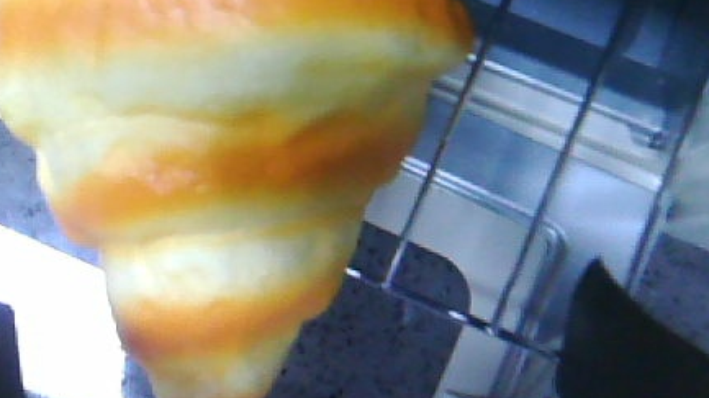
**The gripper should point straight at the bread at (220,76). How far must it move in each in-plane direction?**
1.1 cm to the left / 3.8 cm up

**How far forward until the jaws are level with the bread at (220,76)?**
~1.5 cm

